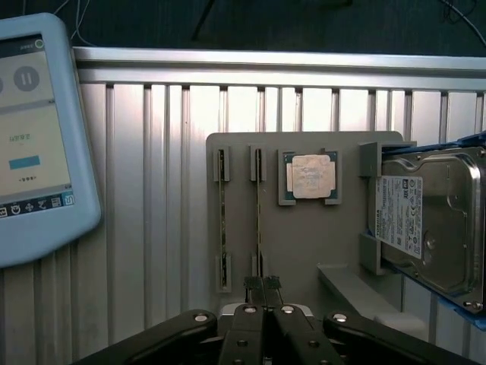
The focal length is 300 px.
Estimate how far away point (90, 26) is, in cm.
111.3
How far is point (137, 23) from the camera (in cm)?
111.2
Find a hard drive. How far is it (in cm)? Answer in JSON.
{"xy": [427, 195], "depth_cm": 21.3}
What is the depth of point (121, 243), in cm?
31.9
